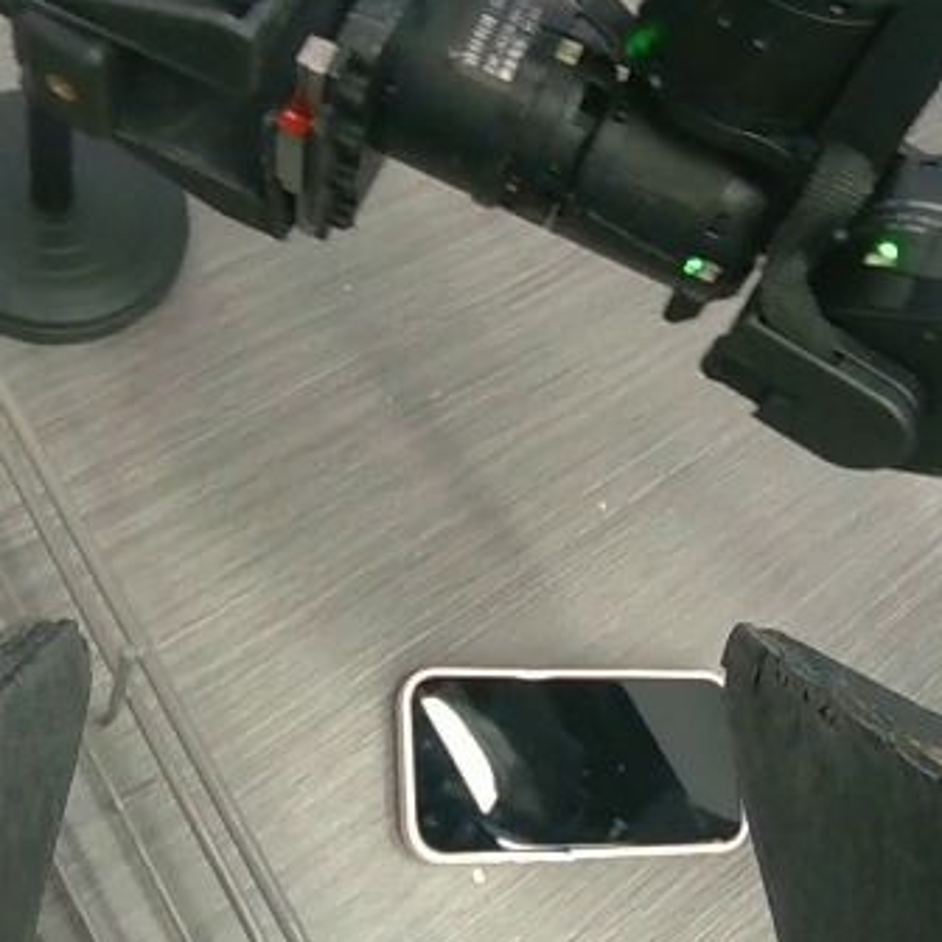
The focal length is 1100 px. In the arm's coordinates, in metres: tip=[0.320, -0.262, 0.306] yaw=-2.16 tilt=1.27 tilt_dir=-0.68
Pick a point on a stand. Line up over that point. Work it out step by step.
Stand: at (63, 239)
Going straight down, the gripper lands at: (191, 844)
Gap right in the picture ≈ -0.071 m
Gap up in the picture ≈ 0.229 m
Picture right, in the arm's axes = (cos(yaw), sin(yaw)) = (cos(-2.16), sin(-2.16)) = (-0.556, -0.831)
Picture up, in the arm's axes = (-sin(yaw), cos(yaw)) = (0.831, -0.556)
Move = gap right * picture right + gap up * picture up = -0.071 * (-0.556, -0.831) + 0.229 * (0.831, -0.556) = (0.230, -0.068) m
Target = tip + move = (0.320, -0.262) + (0.230, -0.068) = (0.550, -0.330) m
Distance to move = sqrt(0.230^2 + (-0.068)^2) = 0.240 m
Lined up already (within 0.02 m)? 0.240 >= 0.02, so no
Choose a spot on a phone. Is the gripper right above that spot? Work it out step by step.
Phone: at (528, 766)
Going straight down, the gripper lands at: (191, 844)
Gap right in the picture ≈ 0.130 m
Gap up in the picture ≈ 0.033 m
Picture right, in the arm's axes = (cos(yaw), sin(yaw)) = (cos(-2.16), sin(-2.16)) = (-0.556, -0.831)
Picture up, in the arm's axes = (-sin(yaw), cos(yaw)) = (0.831, -0.556)
Move = gap right * picture right + gap up * picture up = 0.130 * (-0.556, -0.831) + 0.033 * (0.831, -0.556) = (-0.045, -0.126) m
Target = tip + move = (0.320, -0.262) + (-0.045, -0.126) = (0.275, -0.388) m
Distance to move = sqrt((-0.045)^2 + (-0.126)^2) = 0.134 m
Lined up (within 0.02 m)? 0.134 >= 0.02, so no
